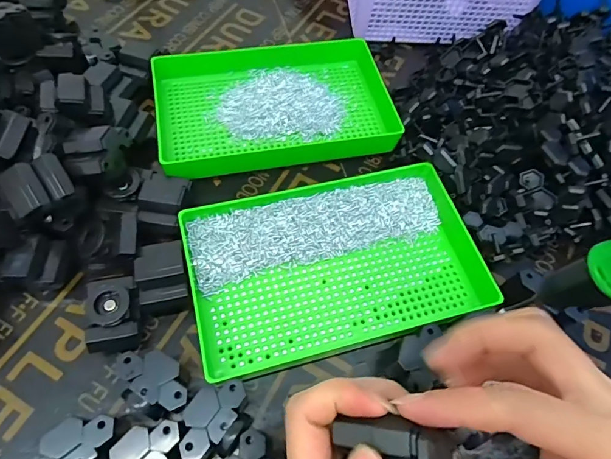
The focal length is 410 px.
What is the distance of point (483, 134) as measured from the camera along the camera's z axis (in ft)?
1.25

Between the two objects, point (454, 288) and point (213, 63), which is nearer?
point (454, 288)

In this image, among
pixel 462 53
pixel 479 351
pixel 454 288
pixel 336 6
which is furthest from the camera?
pixel 336 6

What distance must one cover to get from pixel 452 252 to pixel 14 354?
0.38m

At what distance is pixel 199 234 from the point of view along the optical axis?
14.25 inches

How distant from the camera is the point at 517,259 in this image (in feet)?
1.32

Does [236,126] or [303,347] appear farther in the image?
[236,126]

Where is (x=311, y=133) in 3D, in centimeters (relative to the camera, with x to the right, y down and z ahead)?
(0.6, -10.3, 44.2)

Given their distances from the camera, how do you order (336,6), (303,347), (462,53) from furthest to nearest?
(336,6) → (462,53) → (303,347)

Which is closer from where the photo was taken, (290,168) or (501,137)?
(501,137)

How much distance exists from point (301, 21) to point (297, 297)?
1.294 feet

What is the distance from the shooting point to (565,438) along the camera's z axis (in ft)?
0.53

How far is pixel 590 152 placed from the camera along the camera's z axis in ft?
1.22

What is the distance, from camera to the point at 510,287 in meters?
0.39

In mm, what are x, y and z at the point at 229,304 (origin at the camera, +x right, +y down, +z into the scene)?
(-65, 64, 348)

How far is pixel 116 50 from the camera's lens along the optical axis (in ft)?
1.46

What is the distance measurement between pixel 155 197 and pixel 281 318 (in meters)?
0.15

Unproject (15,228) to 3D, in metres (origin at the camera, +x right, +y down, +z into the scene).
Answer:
(-0.236, -0.001, 0.331)

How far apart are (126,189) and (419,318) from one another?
281mm

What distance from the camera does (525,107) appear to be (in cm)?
39.9

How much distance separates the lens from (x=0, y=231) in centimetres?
31.9

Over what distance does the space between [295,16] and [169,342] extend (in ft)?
1.48

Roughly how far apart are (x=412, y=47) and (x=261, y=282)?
0.38m
